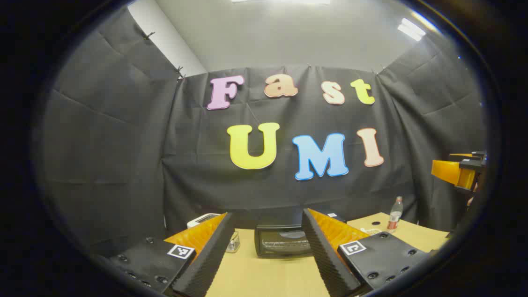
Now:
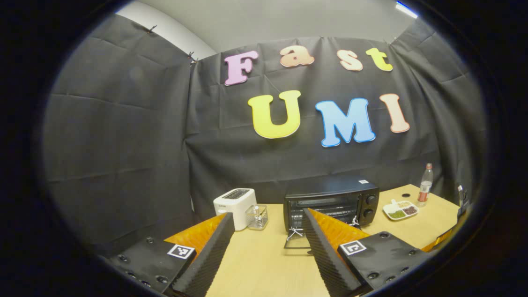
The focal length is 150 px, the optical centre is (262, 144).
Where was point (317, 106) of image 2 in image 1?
[294, 140]
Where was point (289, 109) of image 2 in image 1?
[267, 141]
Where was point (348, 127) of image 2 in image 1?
[322, 162]
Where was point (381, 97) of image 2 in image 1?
[358, 132]
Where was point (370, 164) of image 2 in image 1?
[341, 196]
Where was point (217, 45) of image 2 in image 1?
[208, 62]
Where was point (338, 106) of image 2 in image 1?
[314, 141]
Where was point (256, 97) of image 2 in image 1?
[236, 126]
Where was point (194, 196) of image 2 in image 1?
[167, 216]
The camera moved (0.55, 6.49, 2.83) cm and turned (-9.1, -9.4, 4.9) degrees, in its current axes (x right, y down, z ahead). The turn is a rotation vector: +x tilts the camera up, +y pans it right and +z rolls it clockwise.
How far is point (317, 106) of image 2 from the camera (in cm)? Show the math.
Same point in image 1: (294, 140)
Lens distortion: too large to triangulate
Depth ≈ 89.1 cm
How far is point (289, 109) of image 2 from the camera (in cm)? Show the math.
Same point in image 1: (267, 141)
Lens distortion: too large to triangulate
Depth ≈ 93.6 cm
